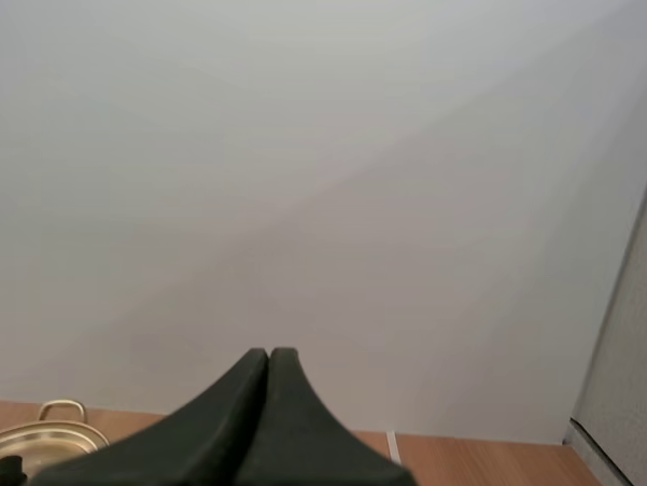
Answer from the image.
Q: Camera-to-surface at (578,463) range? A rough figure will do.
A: Roughly 57cm
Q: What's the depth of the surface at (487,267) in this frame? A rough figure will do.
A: Roughly 53cm
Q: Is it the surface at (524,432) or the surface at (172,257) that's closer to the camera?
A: The surface at (172,257)
